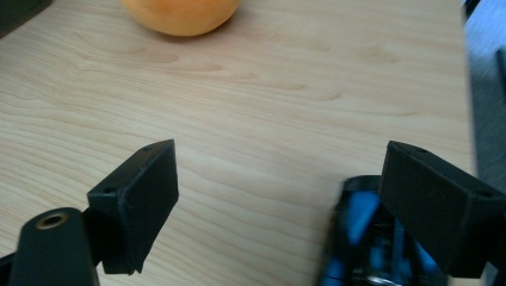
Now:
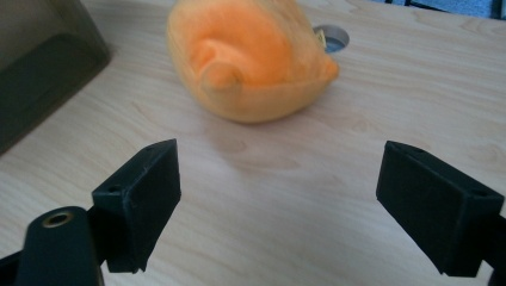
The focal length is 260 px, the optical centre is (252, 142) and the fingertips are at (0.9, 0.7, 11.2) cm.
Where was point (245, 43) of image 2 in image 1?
out of view
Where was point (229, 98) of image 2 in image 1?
out of view
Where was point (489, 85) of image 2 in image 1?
[378, 7]
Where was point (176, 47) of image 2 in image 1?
out of view
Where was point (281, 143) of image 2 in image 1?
[208, 54]
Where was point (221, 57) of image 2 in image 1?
out of view
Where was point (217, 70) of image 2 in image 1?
out of view
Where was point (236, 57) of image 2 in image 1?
out of view
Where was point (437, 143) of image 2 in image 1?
[336, 46]
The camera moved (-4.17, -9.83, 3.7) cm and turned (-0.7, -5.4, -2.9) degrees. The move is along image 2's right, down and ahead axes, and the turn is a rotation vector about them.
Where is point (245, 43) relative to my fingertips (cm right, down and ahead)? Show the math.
In image 1: out of view, so can't triangulate
Estimated depth ≈ 17.3 cm
Right of the camera = (x - centre x) · depth / focal length = (245 - 252) · 17.3 / 260 = -0.5 cm
Down from the camera = (y - centre y) · depth / focal length = (43 - 142) · 17.3 / 260 = -6.6 cm
From the fingertips = (right, down, depth) - fingertips = (-0.5, -6.6, 17.3) - (0.9, 0.7, 11.2) = (-1.4, -7.3, 6.1) cm
Between the fingers? no
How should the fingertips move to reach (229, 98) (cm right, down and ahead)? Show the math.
In image 1: out of view, so can't triangulate
Estimated depth ≈ 18.2 cm
Right of the camera = (x - centre x) · depth / focal length = (229 - 252) · 18.2 / 260 = -1.6 cm
Down from the camera = (y - centre y) · depth / focal length = (98 - 142) · 18.2 / 260 = -3.1 cm
From the fingertips = (right, down, depth) - fingertips = (-1.6, -3.1, 18.2) - (0.9, 0.7, 11.2) = (-2.5, -3.8, 7.0) cm
Between the fingers? no
